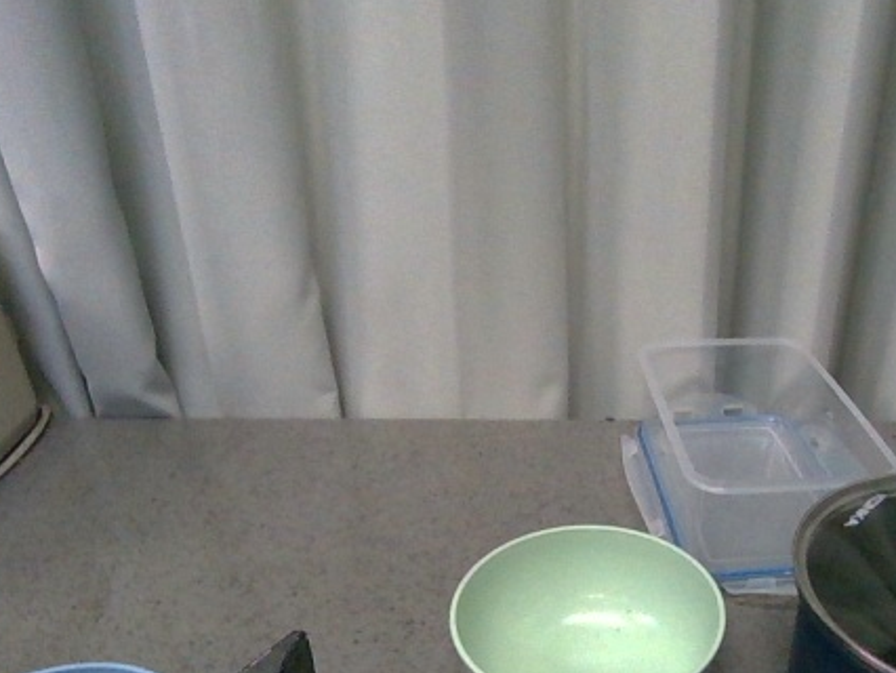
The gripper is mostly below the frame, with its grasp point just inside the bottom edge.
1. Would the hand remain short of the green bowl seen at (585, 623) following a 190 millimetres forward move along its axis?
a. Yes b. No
a. Yes
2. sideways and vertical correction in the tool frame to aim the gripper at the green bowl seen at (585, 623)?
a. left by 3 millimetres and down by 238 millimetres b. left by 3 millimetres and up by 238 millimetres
a. left by 3 millimetres and down by 238 millimetres
